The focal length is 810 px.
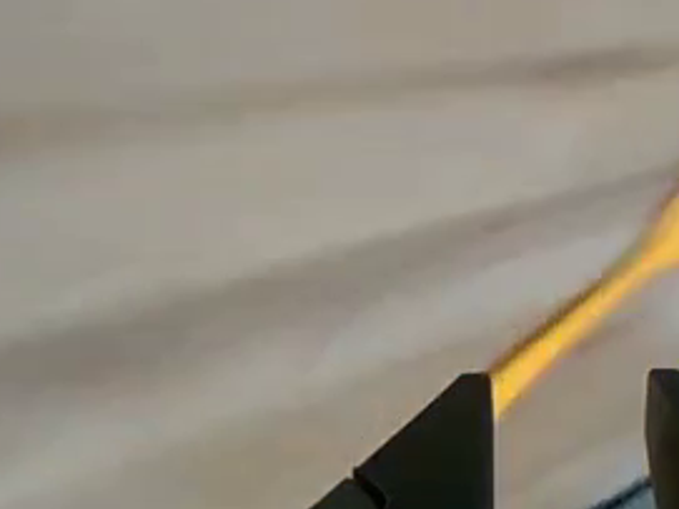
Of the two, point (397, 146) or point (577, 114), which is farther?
point (577, 114)

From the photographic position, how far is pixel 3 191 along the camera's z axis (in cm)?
17.4

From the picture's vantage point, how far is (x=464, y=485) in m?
0.075

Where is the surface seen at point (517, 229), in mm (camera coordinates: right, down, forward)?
(61, -9, 272)

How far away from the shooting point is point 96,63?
17.3 cm

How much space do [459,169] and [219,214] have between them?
0.078 meters

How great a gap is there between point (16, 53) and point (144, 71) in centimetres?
2.5

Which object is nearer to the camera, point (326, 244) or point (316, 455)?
point (326, 244)

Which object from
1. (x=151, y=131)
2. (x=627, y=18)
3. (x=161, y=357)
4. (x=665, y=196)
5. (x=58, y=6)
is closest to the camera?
(x=58, y=6)

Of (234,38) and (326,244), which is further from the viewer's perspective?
(326,244)

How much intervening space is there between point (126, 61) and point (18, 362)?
0.070m

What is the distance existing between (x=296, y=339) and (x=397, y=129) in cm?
6.6

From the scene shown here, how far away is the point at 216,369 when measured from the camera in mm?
225

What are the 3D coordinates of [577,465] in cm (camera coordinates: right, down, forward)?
(11.2, 10.0, 36.9)

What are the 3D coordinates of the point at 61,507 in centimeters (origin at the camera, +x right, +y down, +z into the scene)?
(-6.7, 6.3, 21.6)

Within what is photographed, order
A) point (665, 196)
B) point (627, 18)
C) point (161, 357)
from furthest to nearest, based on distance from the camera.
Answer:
point (665, 196) → point (627, 18) → point (161, 357)

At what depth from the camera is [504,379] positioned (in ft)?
0.956

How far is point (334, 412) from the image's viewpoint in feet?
0.849

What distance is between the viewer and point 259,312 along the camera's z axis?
225 mm

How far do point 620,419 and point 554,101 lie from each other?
190 mm

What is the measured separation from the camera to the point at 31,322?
0.190m

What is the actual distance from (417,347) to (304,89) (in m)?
0.102

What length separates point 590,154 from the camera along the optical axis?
0.909 feet
